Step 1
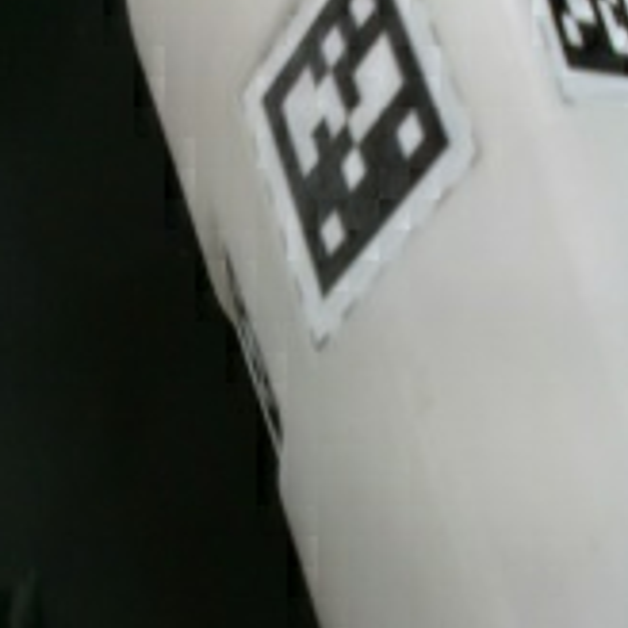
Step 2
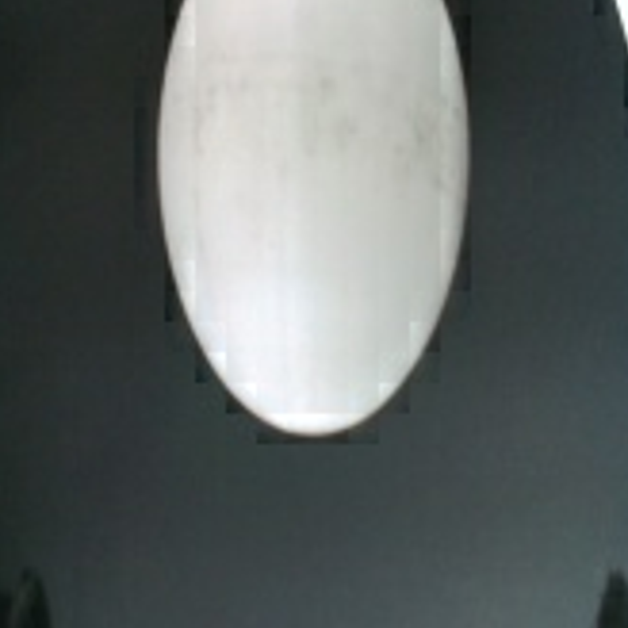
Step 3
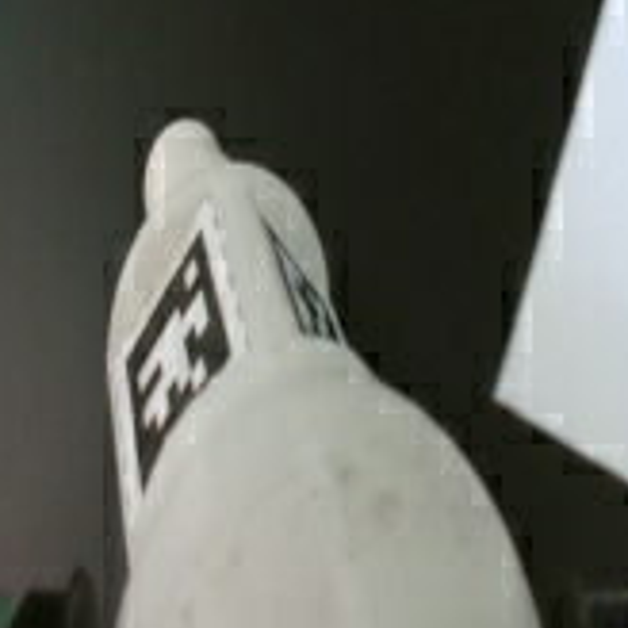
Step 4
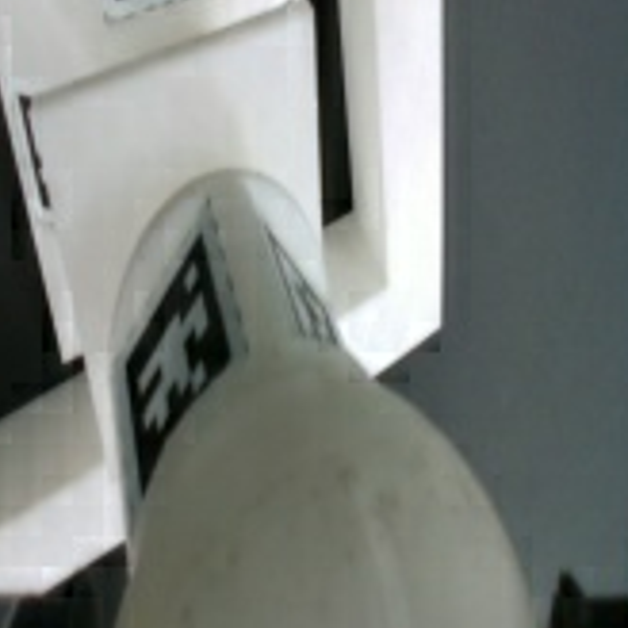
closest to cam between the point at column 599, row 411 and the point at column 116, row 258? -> I'd say the point at column 116, row 258.
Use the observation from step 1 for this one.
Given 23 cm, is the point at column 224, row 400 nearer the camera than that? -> yes
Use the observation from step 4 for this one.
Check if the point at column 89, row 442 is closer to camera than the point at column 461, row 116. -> yes
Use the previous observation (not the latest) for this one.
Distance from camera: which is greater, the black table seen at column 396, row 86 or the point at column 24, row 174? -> That would be the point at column 24, row 174.
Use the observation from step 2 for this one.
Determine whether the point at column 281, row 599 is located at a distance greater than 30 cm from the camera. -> no
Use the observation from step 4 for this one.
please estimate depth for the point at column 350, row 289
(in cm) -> It's roughly 19.9 cm from the lens.
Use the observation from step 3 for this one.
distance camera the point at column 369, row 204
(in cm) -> The point at column 369, row 204 sits about 15.2 cm away.
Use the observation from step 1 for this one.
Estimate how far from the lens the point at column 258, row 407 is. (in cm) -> 14.8 cm from the camera.
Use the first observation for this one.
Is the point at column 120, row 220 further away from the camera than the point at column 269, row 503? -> yes
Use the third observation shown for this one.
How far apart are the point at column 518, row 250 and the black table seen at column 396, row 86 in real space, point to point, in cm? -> Estimated: 4.4 cm.
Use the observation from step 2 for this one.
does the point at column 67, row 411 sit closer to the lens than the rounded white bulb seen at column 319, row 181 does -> no
